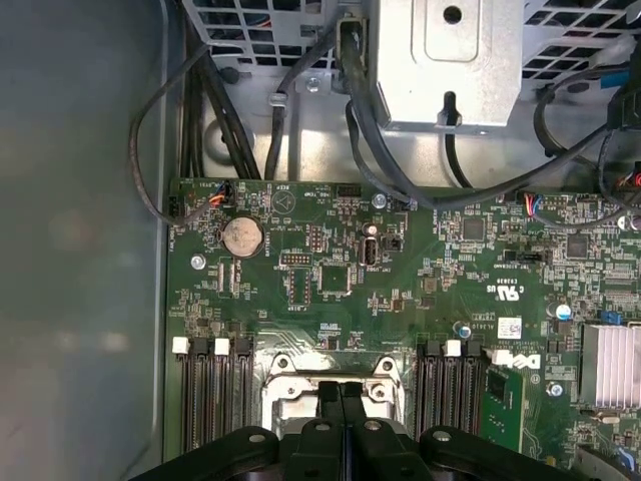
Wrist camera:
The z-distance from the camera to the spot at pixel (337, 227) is 21 centimeters.
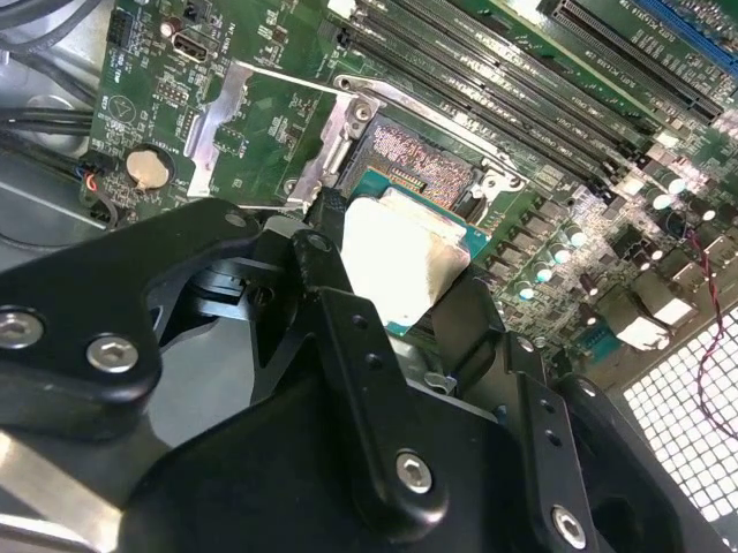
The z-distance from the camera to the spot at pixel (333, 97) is 20 centimeters.
